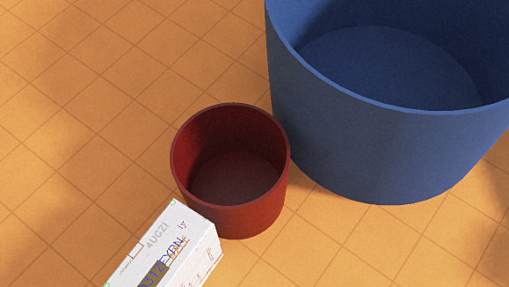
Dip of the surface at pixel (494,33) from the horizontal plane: 88°
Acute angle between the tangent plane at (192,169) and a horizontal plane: 88°
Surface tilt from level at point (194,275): 90°
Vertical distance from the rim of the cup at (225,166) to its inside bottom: 5.0 cm
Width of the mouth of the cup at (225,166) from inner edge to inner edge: 5.8 cm
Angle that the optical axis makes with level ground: 61°
